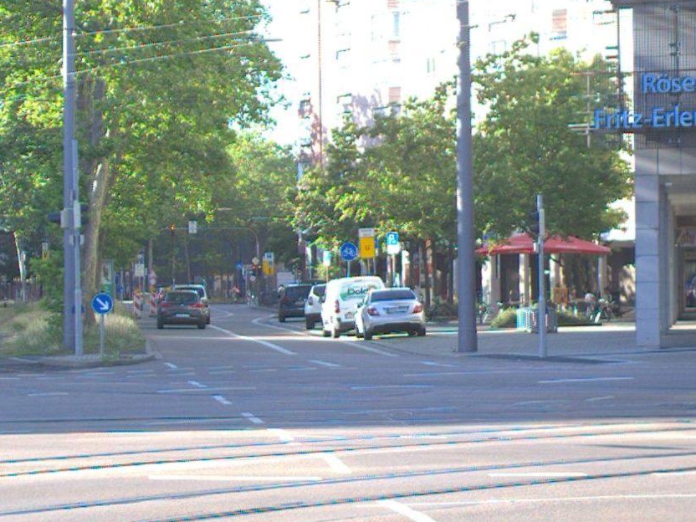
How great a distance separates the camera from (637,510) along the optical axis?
19.3 metres

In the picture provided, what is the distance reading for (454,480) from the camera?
22.8 m

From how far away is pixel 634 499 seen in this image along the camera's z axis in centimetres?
2002

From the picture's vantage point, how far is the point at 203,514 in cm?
1994

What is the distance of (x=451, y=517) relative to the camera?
61.8 ft

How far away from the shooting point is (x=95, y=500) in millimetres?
20886

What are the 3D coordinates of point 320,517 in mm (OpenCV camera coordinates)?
(-184, 1718, 19272)

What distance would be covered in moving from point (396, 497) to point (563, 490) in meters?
1.29

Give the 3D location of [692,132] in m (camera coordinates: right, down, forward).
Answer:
(7.74, -2.87, 64.53)

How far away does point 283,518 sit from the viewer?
761 inches

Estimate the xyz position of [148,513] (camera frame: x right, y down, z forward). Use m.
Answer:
(-1.39, 1.75, 19.91)

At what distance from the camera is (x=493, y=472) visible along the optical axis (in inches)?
940

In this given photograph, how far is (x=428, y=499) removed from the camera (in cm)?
2081
